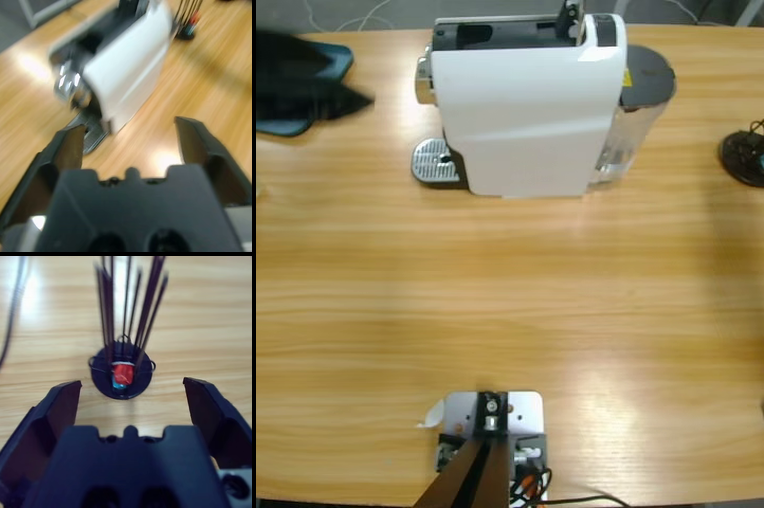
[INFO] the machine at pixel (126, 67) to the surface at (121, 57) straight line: 1.5 cm
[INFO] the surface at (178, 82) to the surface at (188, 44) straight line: 17.4 cm
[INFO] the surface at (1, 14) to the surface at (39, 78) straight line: 194.6 cm
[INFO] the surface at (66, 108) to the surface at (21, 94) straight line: 12.4 cm
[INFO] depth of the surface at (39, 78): 44.1 cm
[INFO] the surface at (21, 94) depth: 41.5 cm
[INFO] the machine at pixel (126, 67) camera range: 23.4 cm
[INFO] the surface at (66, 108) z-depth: 40.8 cm
